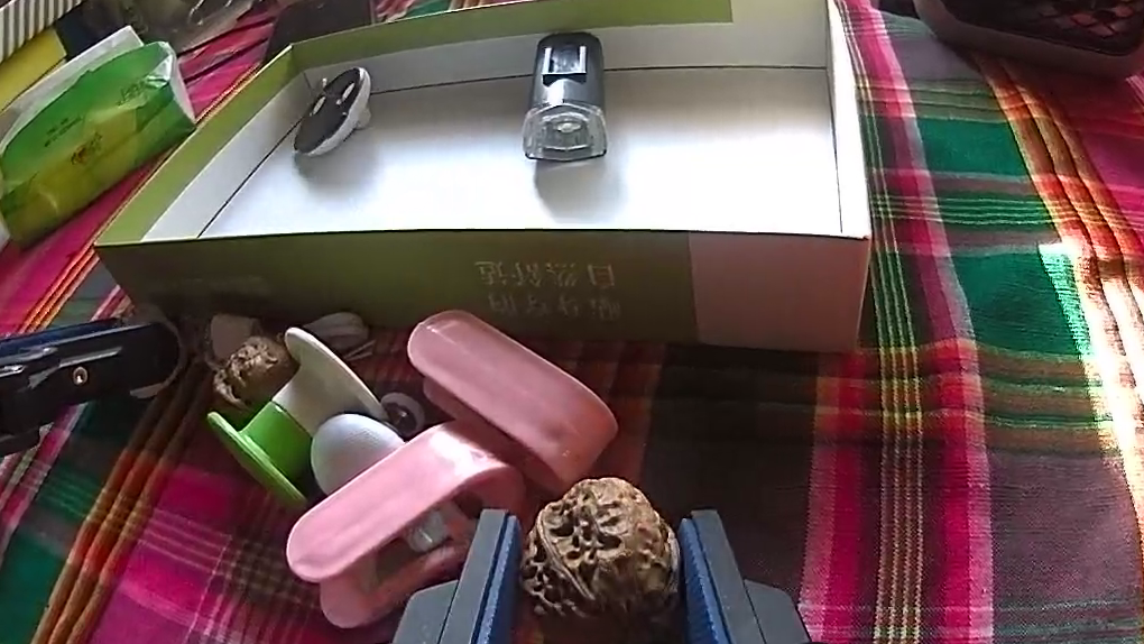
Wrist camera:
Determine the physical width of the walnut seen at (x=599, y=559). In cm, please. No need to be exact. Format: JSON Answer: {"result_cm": 3}
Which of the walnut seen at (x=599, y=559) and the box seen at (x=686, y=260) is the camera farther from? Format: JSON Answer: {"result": "box"}
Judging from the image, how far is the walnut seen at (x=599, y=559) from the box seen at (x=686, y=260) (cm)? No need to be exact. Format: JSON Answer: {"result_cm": 7}
